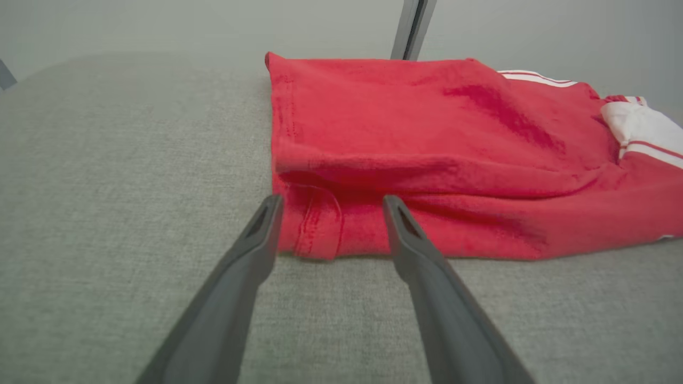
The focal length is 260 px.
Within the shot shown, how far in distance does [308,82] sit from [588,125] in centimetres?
26.6

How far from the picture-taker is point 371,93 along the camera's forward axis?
0.235 meters

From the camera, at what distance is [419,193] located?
5.52 inches

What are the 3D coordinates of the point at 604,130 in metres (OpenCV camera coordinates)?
(0.251, -0.050, 0.238)

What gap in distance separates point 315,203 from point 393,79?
0.177 metres

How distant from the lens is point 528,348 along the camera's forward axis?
11.5 cm

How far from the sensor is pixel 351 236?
131 mm

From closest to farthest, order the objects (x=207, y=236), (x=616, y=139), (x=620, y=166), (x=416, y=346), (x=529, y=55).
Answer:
(x=416, y=346) < (x=207, y=236) < (x=620, y=166) < (x=616, y=139) < (x=529, y=55)

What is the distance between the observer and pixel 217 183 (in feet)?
0.520

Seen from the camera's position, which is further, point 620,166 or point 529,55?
point 529,55

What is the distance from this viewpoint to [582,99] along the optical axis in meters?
0.291

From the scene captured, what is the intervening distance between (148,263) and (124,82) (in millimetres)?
213

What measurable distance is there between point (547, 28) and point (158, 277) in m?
0.796

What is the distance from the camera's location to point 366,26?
0.568 metres

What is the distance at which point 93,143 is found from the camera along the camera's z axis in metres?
0.177

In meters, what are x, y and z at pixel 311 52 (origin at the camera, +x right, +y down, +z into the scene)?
(-0.067, -0.305, 0.606)

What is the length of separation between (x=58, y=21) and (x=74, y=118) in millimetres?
648

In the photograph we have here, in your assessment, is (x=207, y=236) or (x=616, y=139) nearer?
(x=207, y=236)

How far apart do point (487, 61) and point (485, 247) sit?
63.9 centimetres

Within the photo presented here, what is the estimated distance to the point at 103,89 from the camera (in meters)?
0.233

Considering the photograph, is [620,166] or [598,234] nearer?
[598,234]

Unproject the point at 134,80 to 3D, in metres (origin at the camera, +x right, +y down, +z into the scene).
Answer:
(-0.199, -0.100, 0.247)

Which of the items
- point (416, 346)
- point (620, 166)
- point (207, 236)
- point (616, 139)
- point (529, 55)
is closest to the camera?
point (416, 346)
